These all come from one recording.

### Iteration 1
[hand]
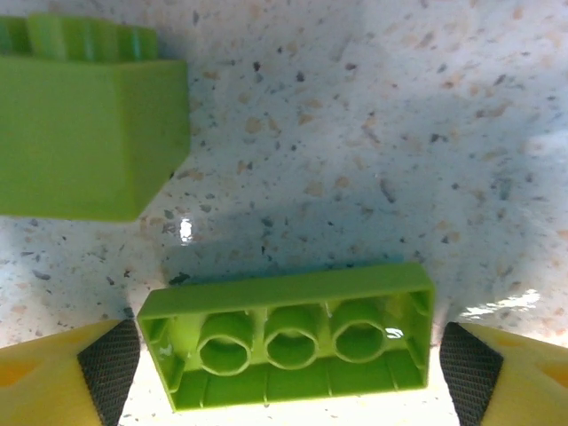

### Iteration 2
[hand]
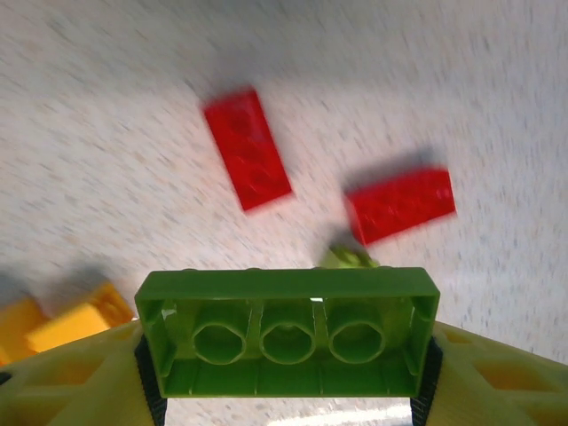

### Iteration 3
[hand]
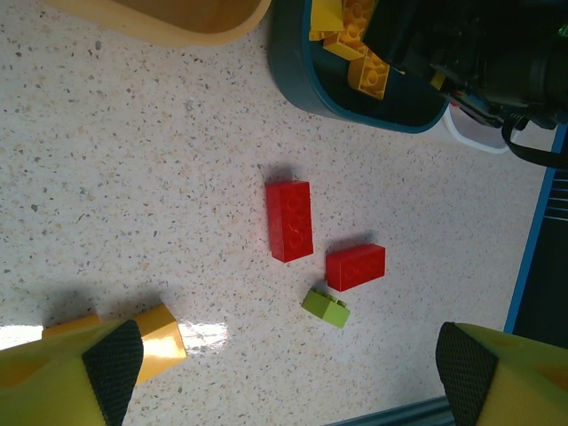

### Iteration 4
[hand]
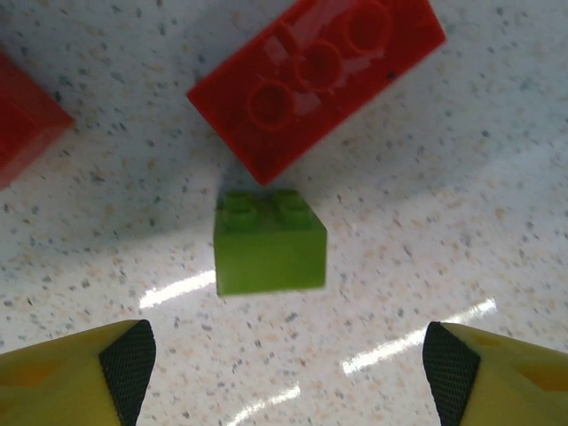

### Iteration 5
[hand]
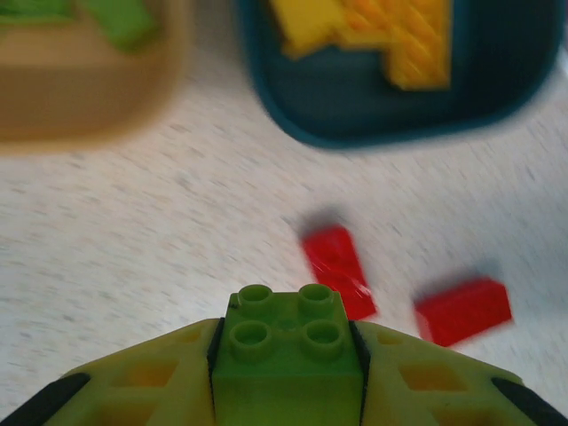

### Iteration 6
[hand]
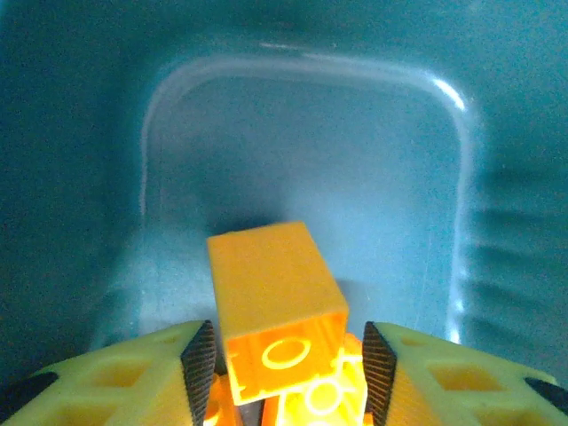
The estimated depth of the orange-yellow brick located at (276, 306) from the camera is 8.3cm.
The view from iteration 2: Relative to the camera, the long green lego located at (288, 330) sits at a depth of 8.2cm.
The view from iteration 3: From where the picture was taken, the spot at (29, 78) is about 19.3cm away.
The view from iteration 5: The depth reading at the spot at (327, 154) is 23.3cm.
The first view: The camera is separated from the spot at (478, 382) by 7.6cm.
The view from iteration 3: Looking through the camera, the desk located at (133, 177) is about 23.2cm away.
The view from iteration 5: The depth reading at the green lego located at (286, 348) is 7.7cm.
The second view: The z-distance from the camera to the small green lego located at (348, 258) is 22.3cm.
